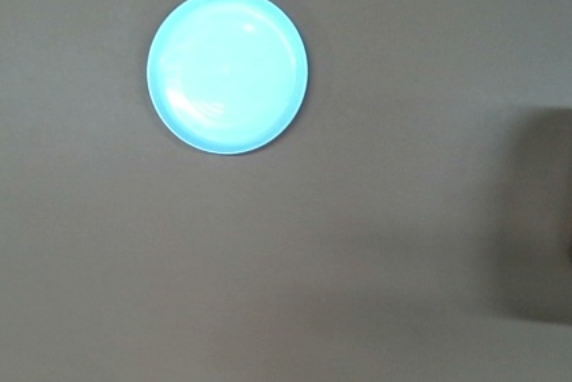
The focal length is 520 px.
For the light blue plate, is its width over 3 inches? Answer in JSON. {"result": true}
